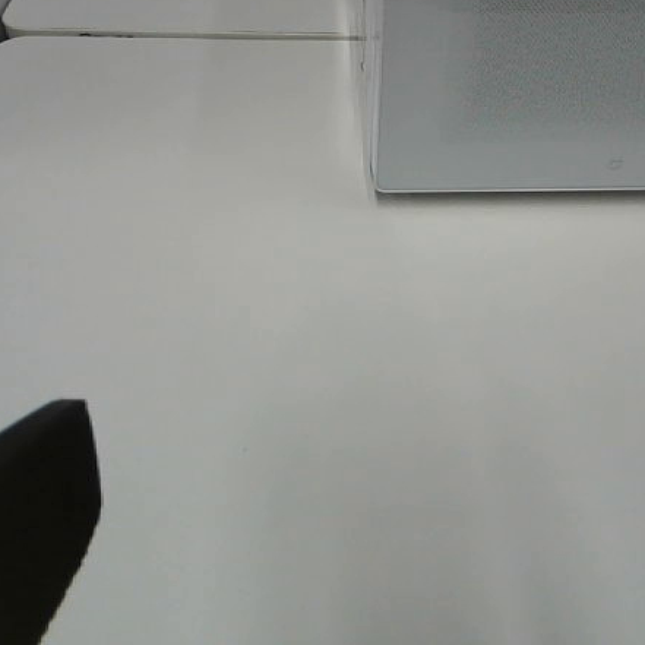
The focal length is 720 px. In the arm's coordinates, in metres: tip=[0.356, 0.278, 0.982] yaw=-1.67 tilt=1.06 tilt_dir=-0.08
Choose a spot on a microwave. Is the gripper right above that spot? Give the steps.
Microwave: at (612, 69)
Spot straight below the gripper: below the picture
Error right in the picture ≈ 0.140 m
Error up in the picture ≈ 0.331 m
Picture right, in the arm's axes = (cos(yaw), sin(yaw)) = (cos(-1.67), sin(-1.67)) = (-0.099, -0.995)
Picture up, in the arm's axes = (-sin(yaw), cos(yaw)) = (0.995, -0.099)
Move = error right · picture right + error up · picture up = 0.140 · (-0.099, -0.995) + 0.331 · (0.995, -0.099) = (0.315, -0.172) m
Goal = tip + move = (0.356, 0.278) + (0.315, -0.172) = (0.671, 0.106) m
Distance to move = √(0.315² + (-0.172)²) = 0.359 m
Lined up (within 0.02 m)? 0.359 ≥ 0.02, so no
